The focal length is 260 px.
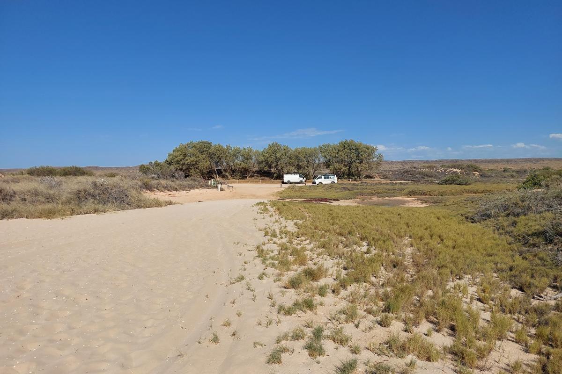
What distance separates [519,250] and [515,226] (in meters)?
2.58

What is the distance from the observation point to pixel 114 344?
12.4ft

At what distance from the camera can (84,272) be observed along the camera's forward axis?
6.10 meters

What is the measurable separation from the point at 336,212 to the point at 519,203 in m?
7.93

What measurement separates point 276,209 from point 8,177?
83.7 ft

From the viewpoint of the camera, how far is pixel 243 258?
7816mm

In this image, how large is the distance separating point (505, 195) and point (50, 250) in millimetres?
18319

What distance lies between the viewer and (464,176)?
46719mm

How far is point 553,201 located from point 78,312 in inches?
596

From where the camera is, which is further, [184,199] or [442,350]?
[184,199]

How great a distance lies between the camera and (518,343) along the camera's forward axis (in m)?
3.69

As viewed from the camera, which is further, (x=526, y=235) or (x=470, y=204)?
(x=470, y=204)

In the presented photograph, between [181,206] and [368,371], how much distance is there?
56.1 ft

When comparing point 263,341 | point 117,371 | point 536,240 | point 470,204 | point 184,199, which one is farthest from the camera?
point 184,199

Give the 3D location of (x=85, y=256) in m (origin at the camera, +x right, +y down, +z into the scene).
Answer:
(-5.26, 1.87, 7.11)

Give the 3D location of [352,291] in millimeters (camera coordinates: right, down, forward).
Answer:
(1450, 2112, 5324)

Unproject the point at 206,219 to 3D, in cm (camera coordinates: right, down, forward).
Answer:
(-387, 170, 1377)

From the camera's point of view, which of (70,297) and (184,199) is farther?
(184,199)

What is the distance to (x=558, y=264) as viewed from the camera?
6.41m

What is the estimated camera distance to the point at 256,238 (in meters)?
10.2

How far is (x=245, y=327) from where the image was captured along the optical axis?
165 inches

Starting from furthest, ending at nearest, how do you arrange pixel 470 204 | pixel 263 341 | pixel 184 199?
1. pixel 184 199
2. pixel 470 204
3. pixel 263 341

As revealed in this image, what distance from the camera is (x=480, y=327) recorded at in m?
4.01
